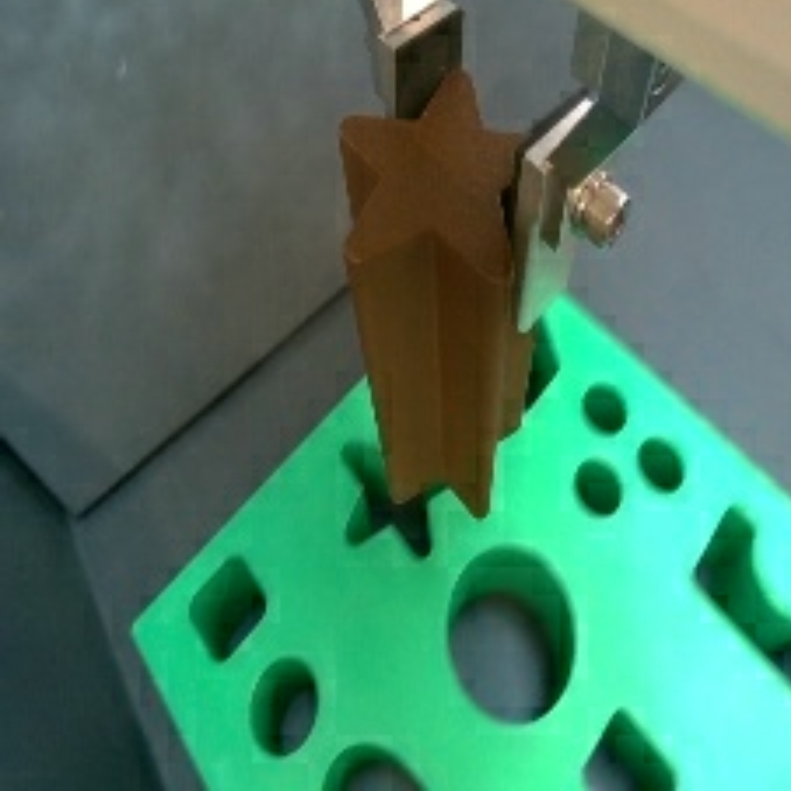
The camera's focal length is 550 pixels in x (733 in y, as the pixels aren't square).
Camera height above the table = 285 mm
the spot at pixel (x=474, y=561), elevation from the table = 45 mm
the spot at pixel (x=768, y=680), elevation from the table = 48 mm
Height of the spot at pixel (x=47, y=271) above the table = 75 mm
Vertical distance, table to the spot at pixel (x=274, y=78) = 87 mm
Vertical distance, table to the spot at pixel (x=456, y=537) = 48 mm
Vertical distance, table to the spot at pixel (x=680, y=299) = 0 mm
